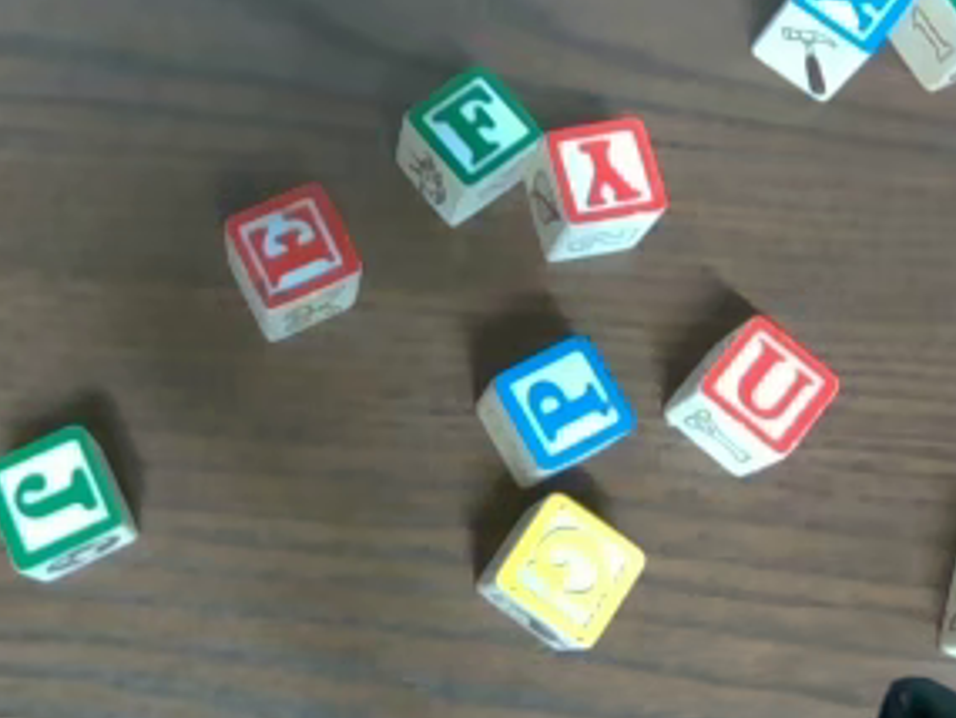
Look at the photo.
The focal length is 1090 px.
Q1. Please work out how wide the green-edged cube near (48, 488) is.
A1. 31 mm

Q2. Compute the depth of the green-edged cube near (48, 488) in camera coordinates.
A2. 284 mm

